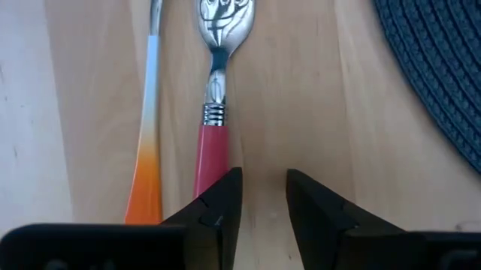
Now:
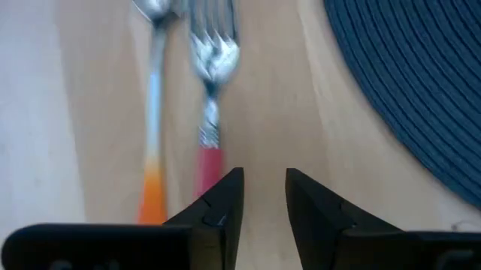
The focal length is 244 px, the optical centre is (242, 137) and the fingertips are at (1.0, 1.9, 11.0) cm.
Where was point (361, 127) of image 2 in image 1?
[395, 113]
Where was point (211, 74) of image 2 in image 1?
[218, 39]
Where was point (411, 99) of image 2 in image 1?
[459, 80]
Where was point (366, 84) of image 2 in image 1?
[406, 60]
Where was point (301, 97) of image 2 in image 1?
[324, 75]
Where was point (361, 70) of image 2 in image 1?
[403, 45]
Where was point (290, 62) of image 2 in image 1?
[314, 29]
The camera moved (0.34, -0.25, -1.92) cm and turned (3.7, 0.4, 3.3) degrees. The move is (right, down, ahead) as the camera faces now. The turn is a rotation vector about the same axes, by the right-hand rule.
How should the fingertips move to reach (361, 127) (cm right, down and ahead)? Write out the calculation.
Same point in image 1: (395, 113)
Lens distortion: small
Corrected for the turn = (395, 113) rotated by (-3.7, -0.4, -3.3) degrees = (391, 120)
Disparity in x = 391 - 361 = 30 px
Pixels from centre = 391 - 242 = 149 px
Depth = (focal length * move right - pixels from centre * move ahead) / disparity = (244 * 0.34 - 149 * (-1.92)) / 30 = (82.96 - (-286.08)) / 30 = 369.04 / 30 = 12.3 cm
Right of the camera = (x - centre x) * depth / focal length = (361 - 242) * 12.3 / 244 = 6.0 cm
Down from the camera = (y - centre y) * depth / focal length = (127 - 137) * 12.3 / 244 = -0.5 cm
From the fingertips = (right, down, depth) - fingertips = (6.0, -0.5, 12.3) - (1.0, 1.9, 11.0) = (5.0, -2.4, 1.3) cm
Between the fingers? no
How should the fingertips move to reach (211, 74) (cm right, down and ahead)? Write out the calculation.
Same point in image 1: (218, 39)
Lens distortion: small
Corrected for the turn = (218, 39) rotated by (-3.7, -0.4, -3.3) degrees = (212, 58)
Disparity in y = 58 - 74 = -16 px
Pixels from centre = 58 - 137 = -79 px
Depth = (focal length * move down - pixels from centre * move ahead) / disparity = (244 * (-0.25) - (-79) * (-1.92)) / (-16) = (-61 - 151.68) / (-16) = -212.68 / (-16) = 13.3 cm
Right of the camera = (x - centre x) * depth / focal length = (211 - 242) * 13.3 / 244 = -1.7 cm
Down from the camera = (y - centre y) * depth / focal length = (74 - 137) * 13.3 / 244 = -3.4 cm
From the fingertips = (right, down, depth) - fingertips = (-1.7, -3.4, 13.3) - (1.0, 1.9, 11.0) = (-2.7, -5.3, 2.3) cm
Between the fingers? no
